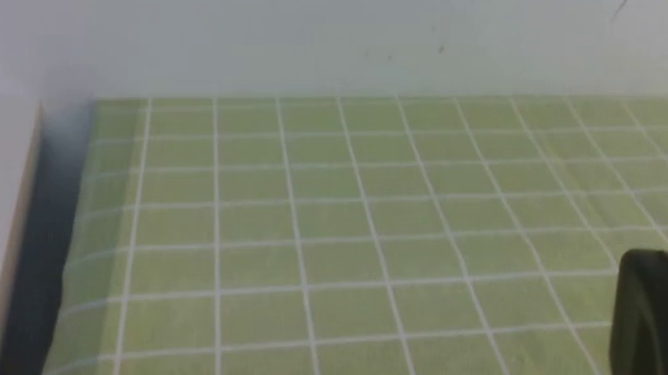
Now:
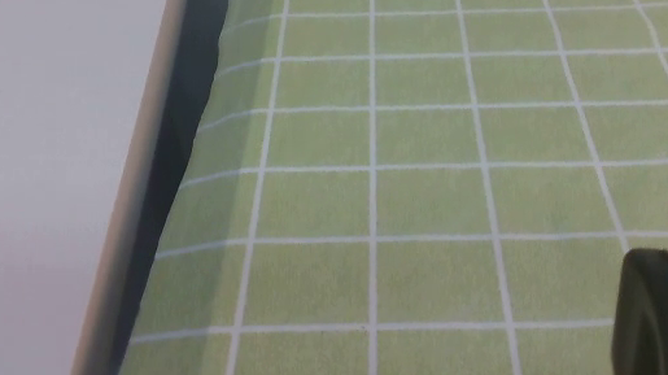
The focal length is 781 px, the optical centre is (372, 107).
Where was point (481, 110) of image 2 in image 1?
[319, 346]
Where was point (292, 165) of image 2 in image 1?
out of view
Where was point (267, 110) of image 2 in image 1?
[116, 356]
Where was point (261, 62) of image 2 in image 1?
[109, 301]
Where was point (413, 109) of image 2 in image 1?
[257, 348]
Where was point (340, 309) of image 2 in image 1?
out of view
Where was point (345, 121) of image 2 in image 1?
[193, 364]
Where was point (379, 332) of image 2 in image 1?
out of view
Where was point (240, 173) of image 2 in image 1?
out of view
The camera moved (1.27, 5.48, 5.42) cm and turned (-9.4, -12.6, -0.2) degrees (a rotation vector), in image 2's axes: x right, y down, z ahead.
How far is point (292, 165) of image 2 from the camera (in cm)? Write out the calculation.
Same point in image 1: out of view, so can't triangulate
Depth by eye: about 34.7 cm
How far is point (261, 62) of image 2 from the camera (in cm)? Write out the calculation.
Same point in image 1: (109, 301)
Lens distortion: small
Corrected for the turn = (109, 301) rotated by (9.4, 12.6, 0.2) degrees = (294, 162)
Shift in y = 162 - 62 = 100 px
Pixels from centre = 162 - 107 = 55 px
Depth = (focal length * move down - pixels from centre * move ahead) / shift = (781 * 5.48 - 55 * 5.42) / 100 = (4279.88 - 298.1) / 100 = 3981.78 / 100 = 39.8 cm
